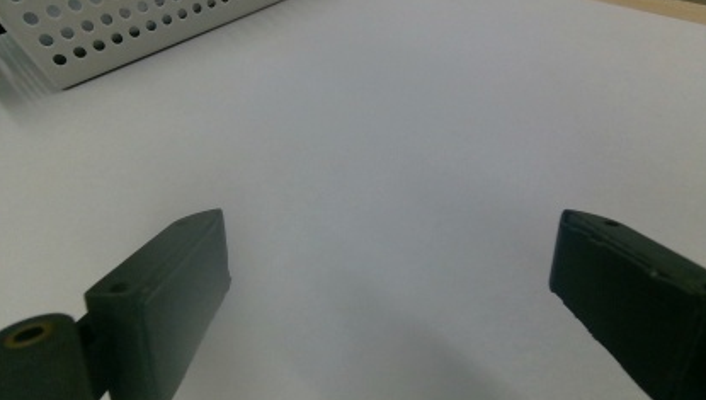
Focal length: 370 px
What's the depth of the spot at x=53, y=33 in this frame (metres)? Somewhere near 0.276 m.
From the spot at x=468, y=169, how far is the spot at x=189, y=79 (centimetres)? Around 23.1 cm.
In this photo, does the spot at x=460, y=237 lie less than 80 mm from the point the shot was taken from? no
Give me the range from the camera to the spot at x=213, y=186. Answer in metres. It's 0.212 m away.
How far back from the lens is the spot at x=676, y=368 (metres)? It's about 0.062 m away.
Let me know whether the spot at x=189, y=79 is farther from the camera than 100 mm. yes
